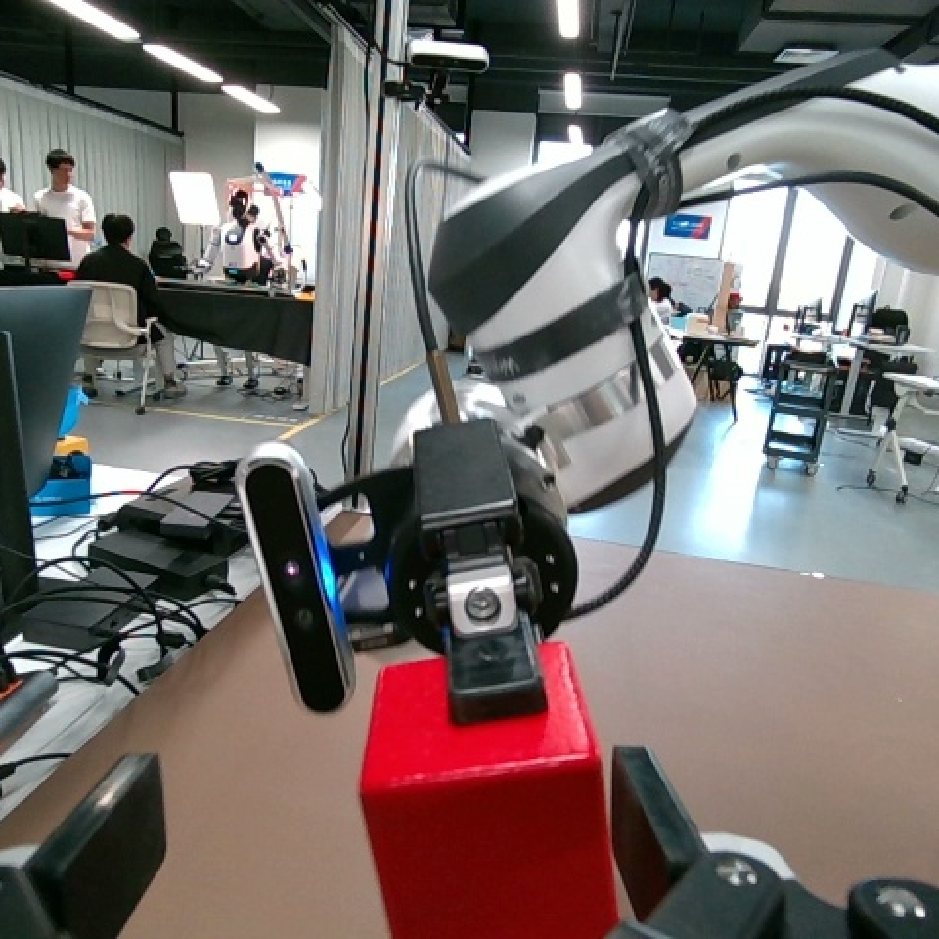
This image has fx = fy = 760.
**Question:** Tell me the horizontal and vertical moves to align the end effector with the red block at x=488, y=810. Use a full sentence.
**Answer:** Move 22 mm to the right and 20 mm down to align with the red block at x=488, y=810.

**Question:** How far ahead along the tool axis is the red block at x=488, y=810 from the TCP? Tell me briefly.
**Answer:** About 17 mm, forward only.

